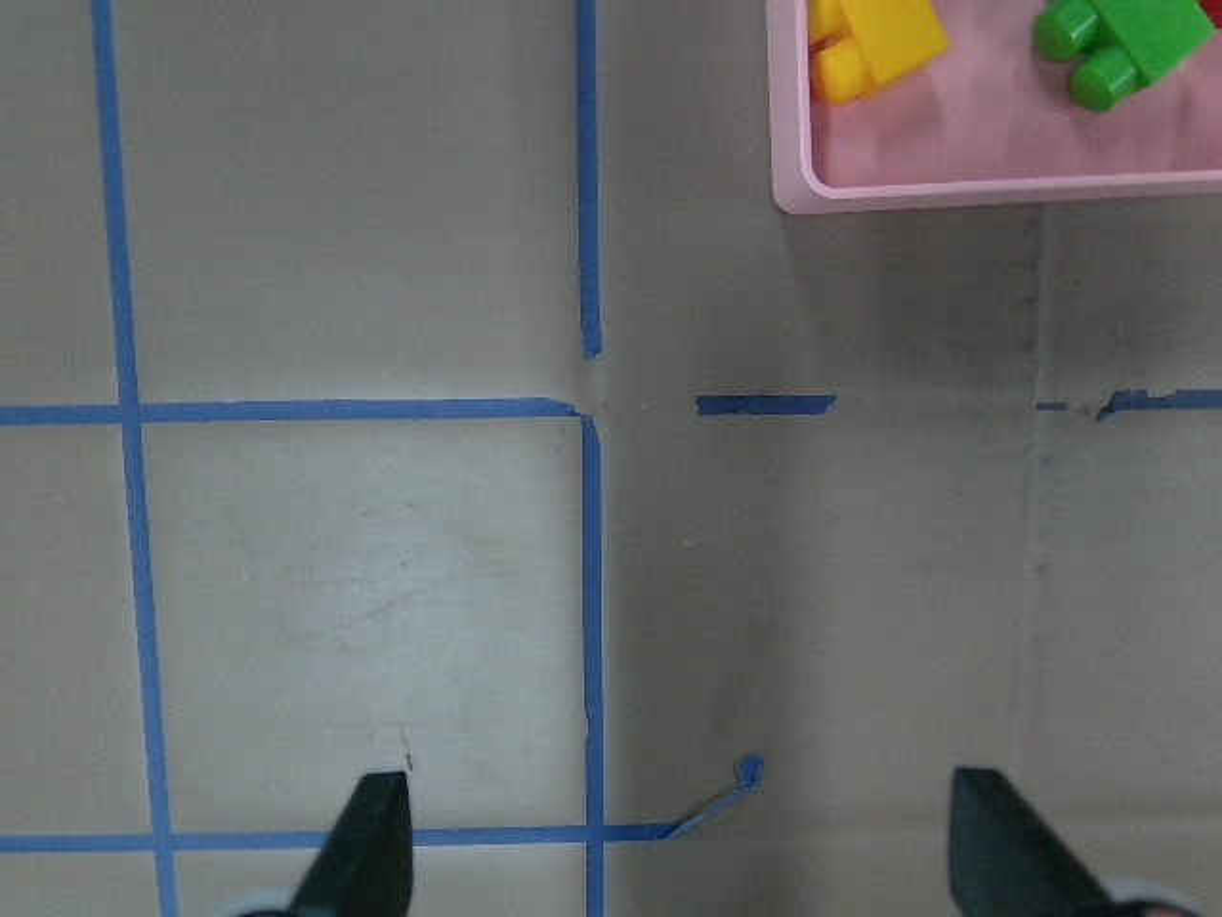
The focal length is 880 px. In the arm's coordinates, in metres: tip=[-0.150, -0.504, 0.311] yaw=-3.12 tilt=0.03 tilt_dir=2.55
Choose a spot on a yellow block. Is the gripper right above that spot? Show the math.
Yellow block: at (867, 42)
Going straight down, the gripper lands at: (626, 496)
Error right in the image ≈ 0.115 m
Error up in the image ≈ 0.222 m
Image right, in the arm's axes = (cos(yaw), sin(yaw)) = (cos(-3.12), sin(-3.12)) = (-1.000, -0.022)
Image up, in the arm's axes = (-sin(yaw), cos(yaw)) = (0.022, -1.000)
Move = error right · image right + error up · image up = 0.115 · (-1.000, -0.022) + 0.222 · (0.022, -1.000) = (-0.110, -0.225) m
Target = tip + move = (-0.150, -0.504) + (-0.110, -0.225) = (-0.260, -0.729) m
Length of the move = √((-0.110)² + (-0.225)²) = 0.250 m
Lined up (within 0.02 m)? 0.250 ≥ 0.02, so no
